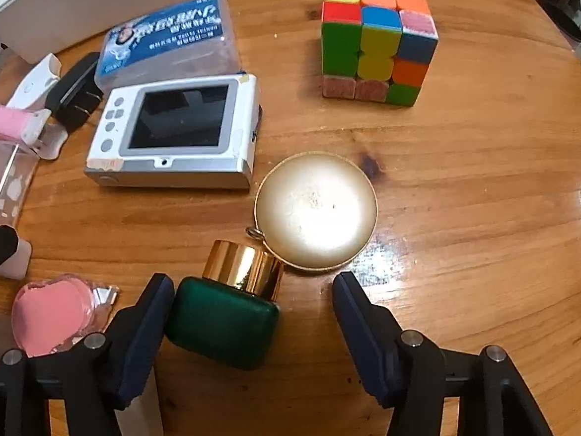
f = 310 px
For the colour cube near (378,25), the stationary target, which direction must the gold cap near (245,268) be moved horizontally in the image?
right
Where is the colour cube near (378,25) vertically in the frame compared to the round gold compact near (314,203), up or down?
up
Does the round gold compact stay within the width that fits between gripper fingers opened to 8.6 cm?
yep
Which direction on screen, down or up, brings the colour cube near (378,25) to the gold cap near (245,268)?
down
